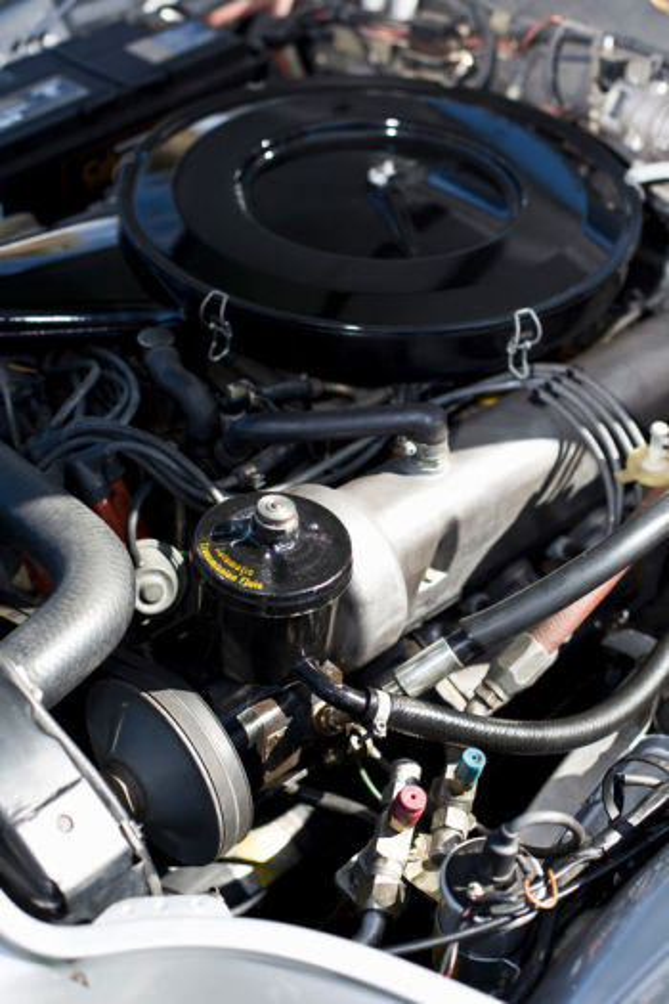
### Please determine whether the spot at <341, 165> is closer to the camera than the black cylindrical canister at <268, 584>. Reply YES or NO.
NO

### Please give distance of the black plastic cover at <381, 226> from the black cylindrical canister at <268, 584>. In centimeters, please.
37.8 cm

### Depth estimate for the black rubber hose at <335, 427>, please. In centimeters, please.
93.7 cm

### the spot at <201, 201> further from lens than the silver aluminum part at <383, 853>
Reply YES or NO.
YES

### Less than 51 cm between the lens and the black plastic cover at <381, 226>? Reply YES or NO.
NO

